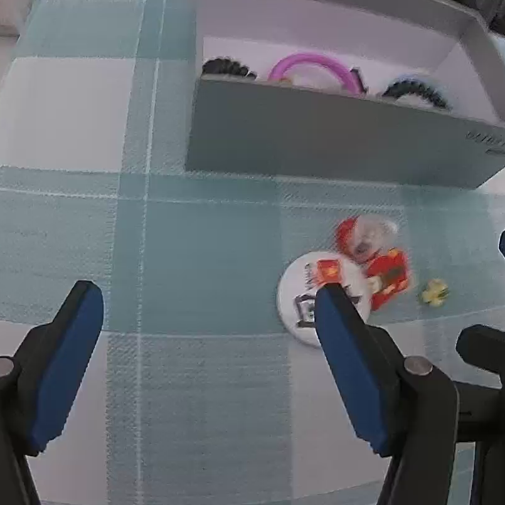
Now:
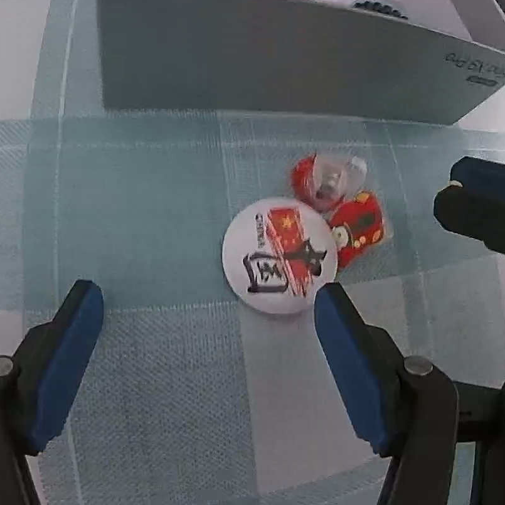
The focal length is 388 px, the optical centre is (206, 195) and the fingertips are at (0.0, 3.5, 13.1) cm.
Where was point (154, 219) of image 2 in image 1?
[222, 263]
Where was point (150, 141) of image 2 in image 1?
[221, 199]
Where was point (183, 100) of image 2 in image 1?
[251, 167]
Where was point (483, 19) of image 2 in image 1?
out of view
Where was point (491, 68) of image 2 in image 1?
out of view
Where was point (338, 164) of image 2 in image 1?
[375, 225]
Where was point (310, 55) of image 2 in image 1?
[358, 137]
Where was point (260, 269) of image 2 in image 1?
[308, 308]
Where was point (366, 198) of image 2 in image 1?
[396, 254]
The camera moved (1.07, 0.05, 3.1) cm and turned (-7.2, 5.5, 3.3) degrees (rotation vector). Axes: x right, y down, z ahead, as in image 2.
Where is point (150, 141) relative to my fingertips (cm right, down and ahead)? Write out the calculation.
Match in image 1: (221, 199)
Lens distortion: small
With the camera's turn undone = (221, 199) rotated by (7.2, -5.5, -3.3) degrees = (182, 150)
Disparity in x = 182 − 150 = 32 px
Pixels from centre = 182 − 206 = -24 px
Depth = (focal length × move right − pixels from centre × move ahead) ÷ disparity = (388 × 1.07 − (-24) × 3.1) ÷ 32 = (415.16 − (-74.4)) ÷ 32 = 489.56 ÷ 32 = 15.3 cm
Right of the camera = (x − centre x) × depth ÷ focal length = (150 − 206) × 15.3 ÷ 388 = -2.2 cm
Down from the camera = (y − centre y) × depth ÷ focal length = (141 − 195) × 15.3 ÷ 388 = -2.1 cm
Offset = (right, down, depth) − fingertips = (-2.2, -2.1, 15.3) − (0.0, 3.5, 13.1) = (-2.2, -5.6, 2.2) cm
Would closing now pinch that exact spot? no
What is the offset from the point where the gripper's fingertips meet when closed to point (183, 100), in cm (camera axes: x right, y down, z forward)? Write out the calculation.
Match in image 1: (251, 167)
Lens distortion: small
With the camera's turn undone = (251, 167) rotated by (7.2, -5.5, -3.3) degrees = (211, 116)
Disparity in x = 211 − 183 = 28 px
Pixels from centre = 211 − 206 = 5 px
Depth = (focal length × move right − pixels from centre × move ahead) ÷ disparity = (388 × 1.07 − 5 × 3.1) ÷ 28 = (415.16 − 15.5) ÷ 28 = 399.66 ÷ 28 = 14.3 cm
Right of the camera = (x − centre x) × depth ÷ focal length = (183 − 206) × 14.3 ÷ 388 = -0.8 cm
Down from the camera = (y − centre y) × depth ÷ focal length = (100 − 195) × 14.3 ÷ 388 = -3.5 cm
Offset = (right, down, depth) − fingertips = (-0.8, -3.5, 14.3) − (0.0, 3.5, 13.1) = (-0.8, -7.0, 1.2) cm
Would closing now pinch that exact spot? no
